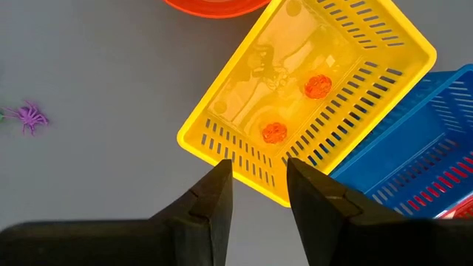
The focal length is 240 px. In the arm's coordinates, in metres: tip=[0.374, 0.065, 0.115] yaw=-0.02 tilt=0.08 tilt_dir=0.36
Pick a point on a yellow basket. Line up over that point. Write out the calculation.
Yellow basket: at (347, 44)
Where the gripper would land: (236, 113)
Offset right in the image ≈ 0.095 m
Offset up in the image ≈ 0.059 m
Image right, in the arm's axes = (cos(yaw), sin(yaw)) = (cos(-0.02), sin(-0.02)) = (1.000, -0.020)
Image up, in the arm's axes = (-sin(yaw), cos(yaw)) = (0.020, 1.000)
Move = offset right · image right + offset up · image up = 0.095 · (1.000, -0.020) + 0.059 · (0.020, 1.000) = (0.096, 0.057) m
Target = tip + move = (0.374, 0.065) + (0.096, 0.057) = (0.470, 0.122) m
Distance to move = √(0.096² + 0.057²) = 0.112 m
Lined up before the move (within 0.02 m)? 0.112 ≥ 0.02, so no
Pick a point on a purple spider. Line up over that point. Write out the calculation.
Purple spider: at (30, 115)
Where the gripper would land: (236, 113)
Offset right in the image ≈ -0.177 m
Offset up in the image ≈ 0.000 m
Image right, in the arm's axes = (cos(yaw), sin(yaw)) = (cos(-0.02), sin(-0.02)) = (1.000, -0.020)
Image up, in the arm's axes = (-sin(yaw), cos(yaw)) = (0.020, 1.000)
Move = offset right · image right + offset up · image up = -0.177 · (1.000, -0.020) + 0.000 · (0.020, 1.000) = (-0.177, 0.004) m
Target = tip + move = (0.374, 0.065) + (-0.177, 0.004) = (0.197, 0.069) m
Distance to move = √((-0.177)² + 0.004²) = 0.177 m
Lined up before the move (within 0.02 m)? 0.177 ≥ 0.02, so no
